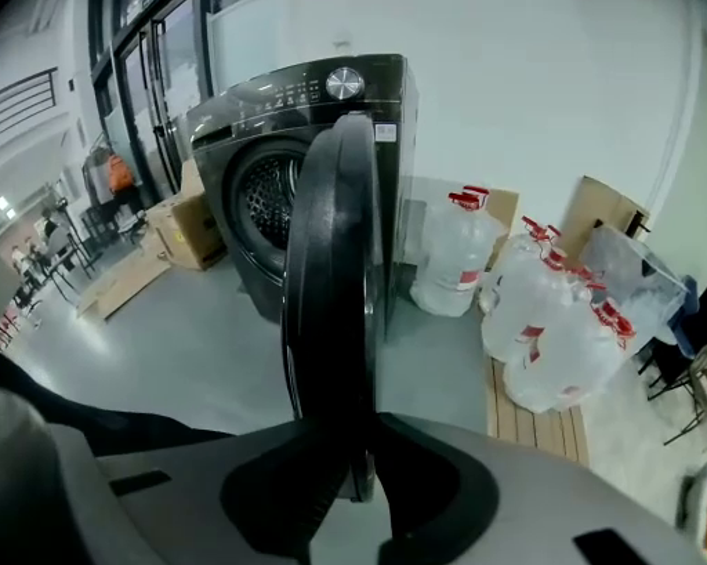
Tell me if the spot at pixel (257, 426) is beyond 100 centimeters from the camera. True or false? False
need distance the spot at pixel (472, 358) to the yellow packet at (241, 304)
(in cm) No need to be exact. Not visible
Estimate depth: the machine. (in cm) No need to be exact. 37
